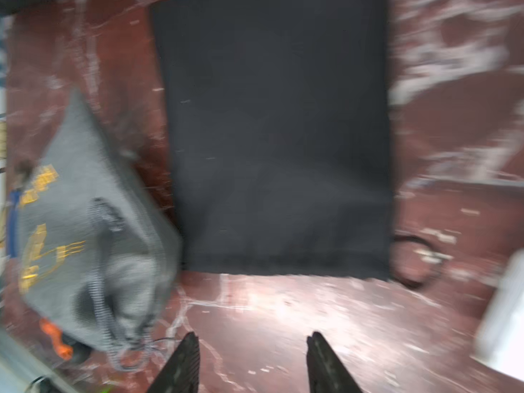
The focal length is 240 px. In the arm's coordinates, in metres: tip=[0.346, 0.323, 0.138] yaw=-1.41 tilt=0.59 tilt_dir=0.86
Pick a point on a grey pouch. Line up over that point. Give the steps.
Grey pouch: pixel (98, 242)
Where the gripper would land: (309, 269)
Offset right in the image ≈ -0.174 m
Offset up in the image ≈ 0.018 m
Image right, in the arm's axes = (cos(yaw), sin(yaw)) = (cos(-1.41), sin(-1.41)) = (0.160, -0.987)
Image up, in the arm's axes = (-sin(yaw), cos(yaw)) = (0.987, 0.160)
Move = offset right × image right + offset up × image up = -0.174 × (0.160, -0.987) + 0.018 × (0.987, 0.160) = (-0.010, 0.175) m
Goal = tip + move = (0.346, 0.323) + (-0.010, 0.175) = (0.336, 0.498) m
Length of the move = √((-0.010)² + 0.175²) = 0.175 m
Lined up already (within 0.02 m)? 0.175 ≥ 0.02, so no
